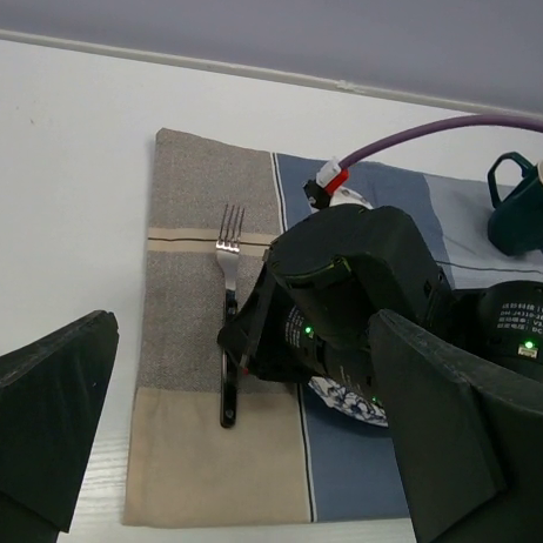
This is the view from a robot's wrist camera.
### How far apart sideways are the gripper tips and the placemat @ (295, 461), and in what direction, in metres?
right 0.036

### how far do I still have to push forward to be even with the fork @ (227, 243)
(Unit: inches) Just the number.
9.7

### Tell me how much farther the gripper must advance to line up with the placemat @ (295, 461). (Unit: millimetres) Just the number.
37

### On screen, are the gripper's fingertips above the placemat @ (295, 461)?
yes

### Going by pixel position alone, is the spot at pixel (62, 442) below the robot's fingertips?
yes

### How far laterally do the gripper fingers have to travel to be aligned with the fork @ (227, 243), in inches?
left 1.1

